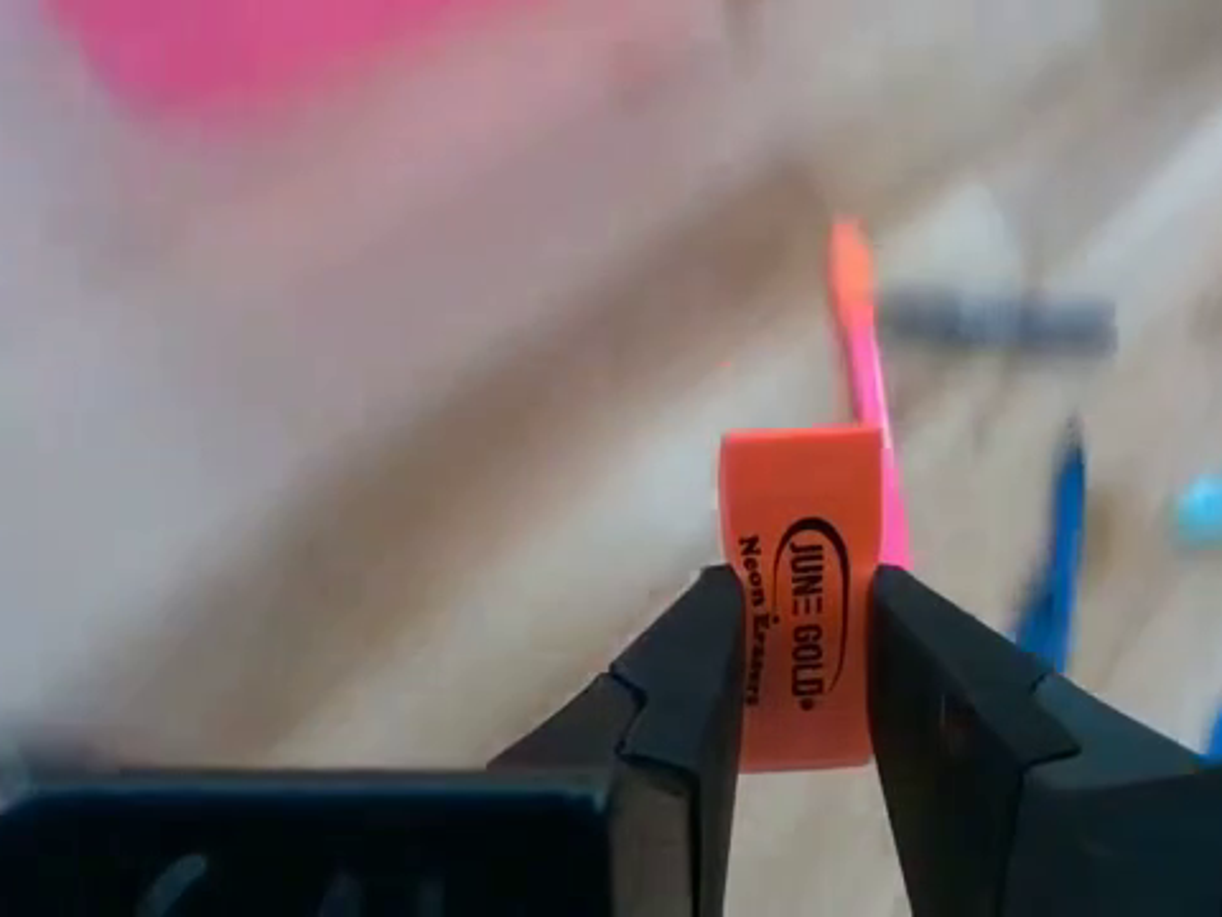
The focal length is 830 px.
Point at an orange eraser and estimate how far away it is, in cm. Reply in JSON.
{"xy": [800, 505], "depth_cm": 9.6}
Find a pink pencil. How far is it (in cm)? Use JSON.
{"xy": [851, 255], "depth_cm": 24.4}
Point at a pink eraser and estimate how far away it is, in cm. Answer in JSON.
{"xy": [179, 52], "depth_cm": 19.0}
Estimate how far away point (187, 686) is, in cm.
16.7
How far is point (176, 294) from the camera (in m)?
0.180
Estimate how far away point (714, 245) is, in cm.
22.9
